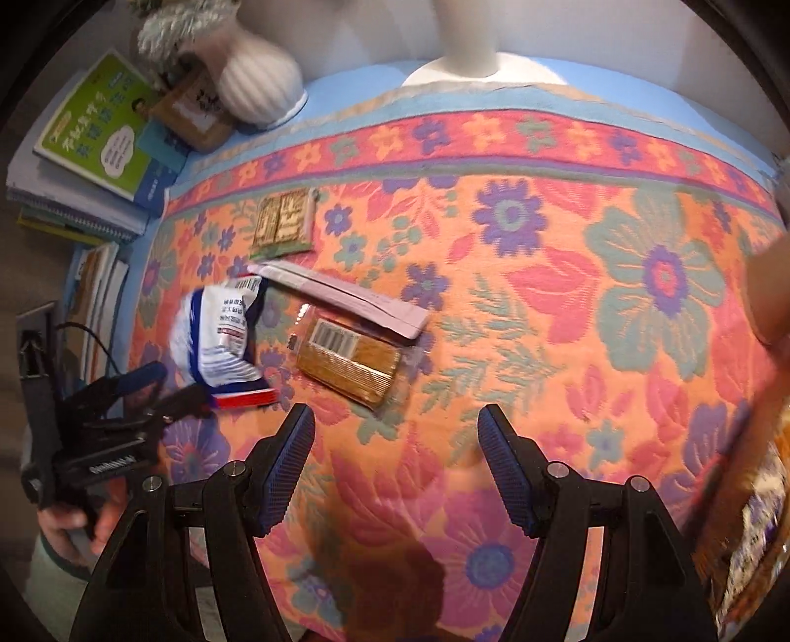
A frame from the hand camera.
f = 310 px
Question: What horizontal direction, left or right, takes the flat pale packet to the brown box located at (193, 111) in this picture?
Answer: Left.

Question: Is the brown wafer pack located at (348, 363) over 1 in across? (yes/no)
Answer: Yes.

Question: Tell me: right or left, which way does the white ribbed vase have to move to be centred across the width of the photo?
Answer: Right.

